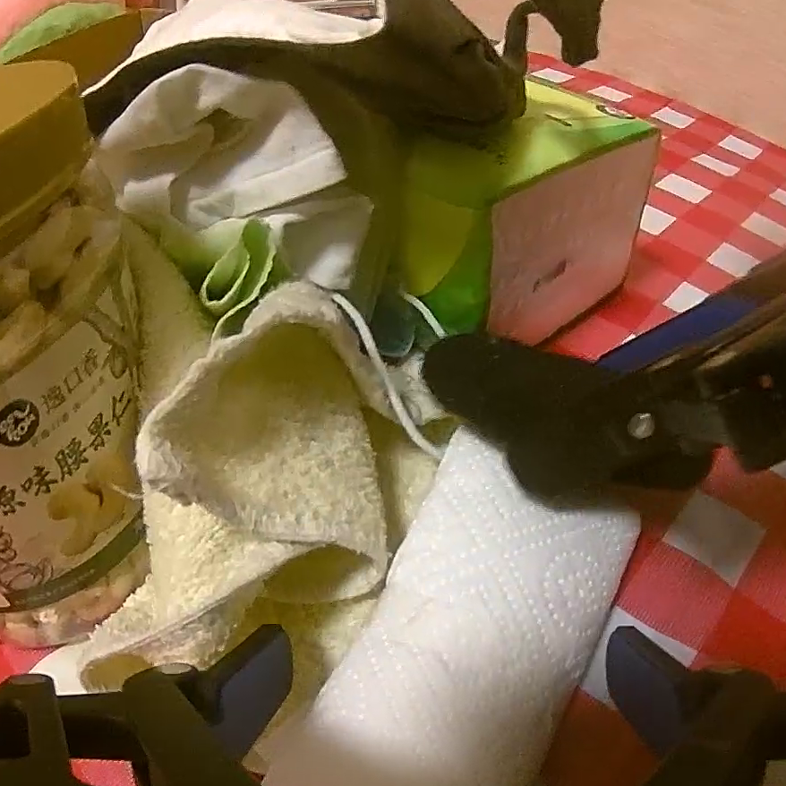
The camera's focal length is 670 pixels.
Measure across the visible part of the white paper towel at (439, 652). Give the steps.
Real size ~ 5.0 cm
Edges: (375, 612), (556, 724)
Apparent size = sqrt((556 - 375)**2 + (724 - 612)**2) = 213 px
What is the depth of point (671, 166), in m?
0.36
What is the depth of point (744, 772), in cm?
7.1
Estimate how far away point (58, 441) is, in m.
0.13
